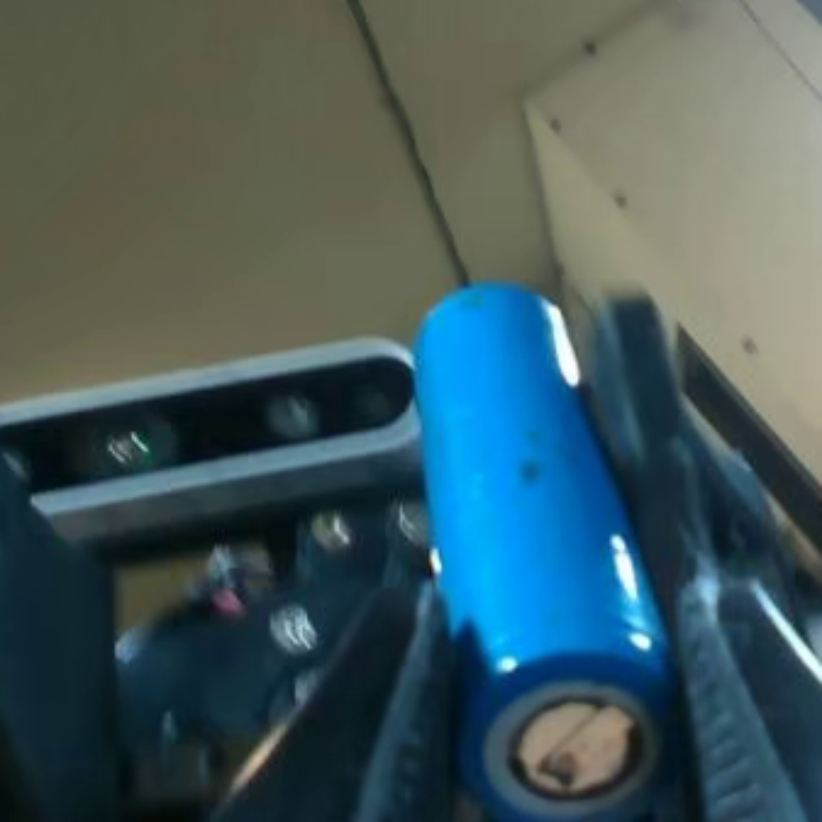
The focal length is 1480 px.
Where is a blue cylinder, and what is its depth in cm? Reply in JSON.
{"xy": [562, 645], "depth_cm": 9.7}
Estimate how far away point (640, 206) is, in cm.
350.5
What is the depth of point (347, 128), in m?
3.37
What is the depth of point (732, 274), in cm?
335.8
